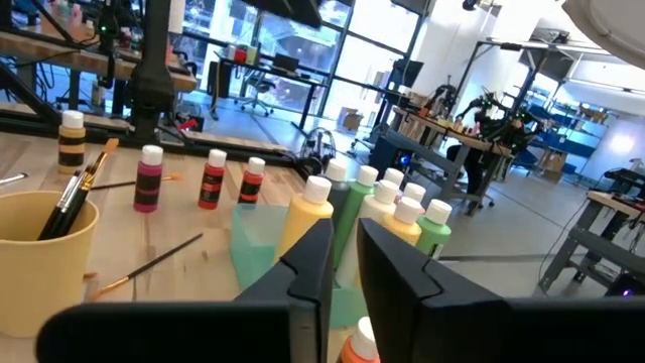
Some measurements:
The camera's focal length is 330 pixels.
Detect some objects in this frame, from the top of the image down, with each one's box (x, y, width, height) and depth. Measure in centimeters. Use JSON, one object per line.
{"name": "computer monitor", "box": [272, 53, 27, 19], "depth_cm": 441.8}
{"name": "computer monitor", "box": [390, 59, 33, 29], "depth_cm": 392.3}
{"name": "office chair", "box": [234, 71, 42, 46], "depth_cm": 477.4}
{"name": "paintbrush", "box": [51, 138, 68, 100], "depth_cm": 29.7}
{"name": "red paint bottle", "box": [133, 145, 30, 68], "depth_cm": 47.0}
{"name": "red paint bottle", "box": [199, 149, 28, 61], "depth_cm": 53.3}
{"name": "red paint bottle", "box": [238, 157, 27, 47], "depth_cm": 55.4}
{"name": "green paint bottle", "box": [334, 165, 44, 104], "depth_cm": 46.7}
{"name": "yellow paint bottle", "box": [274, 176, 60, 86], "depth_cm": 35.4}
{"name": "cream paint bottle", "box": [336, 180, 62, 107], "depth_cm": 42.3}
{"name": "yellow cup", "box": [0, 192, 99, 146], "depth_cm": 25.9}
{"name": "yellow paint bottle", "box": [383, 197, 39, 49], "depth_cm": 38.7}
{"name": "green paint bottle", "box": [416, 200, 37, 59], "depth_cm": 40.3}
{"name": "teal plastic bin", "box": [231, 204, 136, 125], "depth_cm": 48.7}

